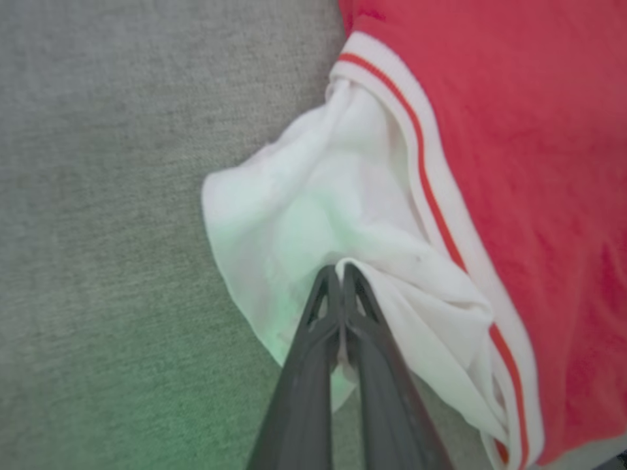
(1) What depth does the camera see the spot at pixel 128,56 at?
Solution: 10 centimeters or so.
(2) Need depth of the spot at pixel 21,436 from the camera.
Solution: It's roughly 9 centimeters from the lens.
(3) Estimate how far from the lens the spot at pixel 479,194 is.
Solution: The depth is 11 centimeters.
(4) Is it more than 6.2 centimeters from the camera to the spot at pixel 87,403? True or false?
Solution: true
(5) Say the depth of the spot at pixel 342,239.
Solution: Roughly 10 centimeters from the viewpoint.
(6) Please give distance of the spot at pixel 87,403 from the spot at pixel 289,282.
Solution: Roughly 6 centimeters.
